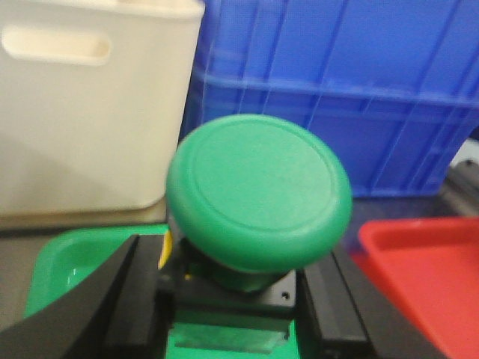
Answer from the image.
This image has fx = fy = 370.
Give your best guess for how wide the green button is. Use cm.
3.9
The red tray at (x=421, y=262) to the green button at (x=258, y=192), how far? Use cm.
44.8
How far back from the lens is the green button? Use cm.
7.5
